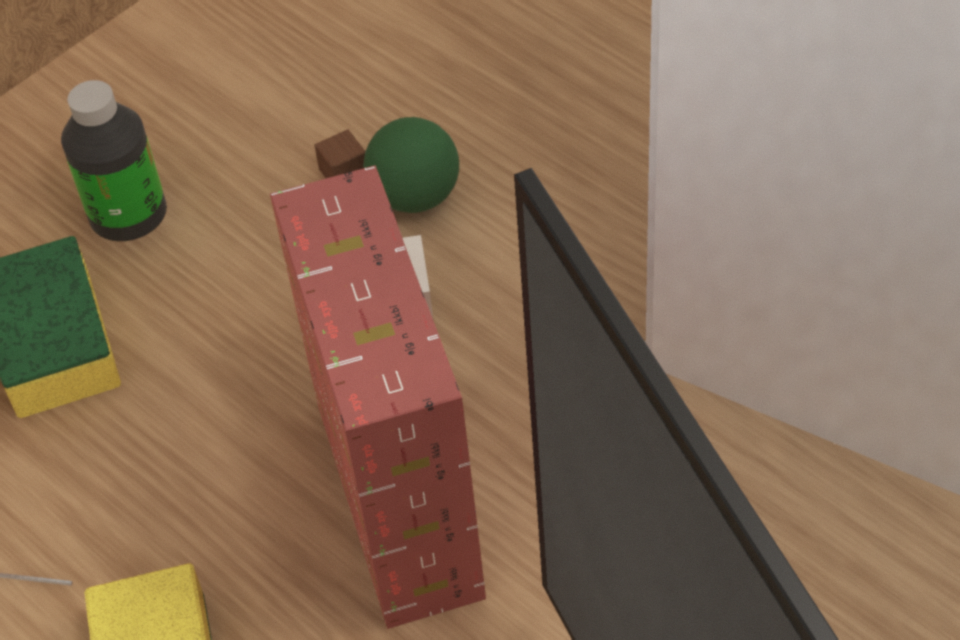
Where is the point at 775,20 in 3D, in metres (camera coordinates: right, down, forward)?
(0.147, -0.149, 0.892)

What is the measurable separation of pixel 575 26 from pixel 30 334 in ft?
1.575

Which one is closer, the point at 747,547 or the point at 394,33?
the point at 747,547

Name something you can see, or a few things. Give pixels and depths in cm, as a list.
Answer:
- sponge (51, 329): 117.2 cm
- bottle (112, 164): 120.9 cm

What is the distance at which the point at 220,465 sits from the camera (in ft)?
3.762

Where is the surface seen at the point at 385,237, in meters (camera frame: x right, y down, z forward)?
(-0.051, -0.045, 0.980)

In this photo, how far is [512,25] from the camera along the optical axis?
1381mm

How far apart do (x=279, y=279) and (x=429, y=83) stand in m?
0.210

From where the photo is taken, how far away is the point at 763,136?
0.958 meters

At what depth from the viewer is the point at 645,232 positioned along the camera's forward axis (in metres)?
1.245

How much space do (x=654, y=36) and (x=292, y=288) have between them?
10.33 inches

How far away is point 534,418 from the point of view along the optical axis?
2.825 feet

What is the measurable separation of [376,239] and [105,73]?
0.481 metres

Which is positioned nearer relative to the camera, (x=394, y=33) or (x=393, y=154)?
(x=393, y=154)

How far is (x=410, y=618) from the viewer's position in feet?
3.493

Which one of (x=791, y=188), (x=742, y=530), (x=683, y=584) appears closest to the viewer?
(x=742, y=530)

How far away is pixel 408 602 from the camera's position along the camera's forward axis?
105.0cm

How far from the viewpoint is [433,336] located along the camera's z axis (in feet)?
3.069
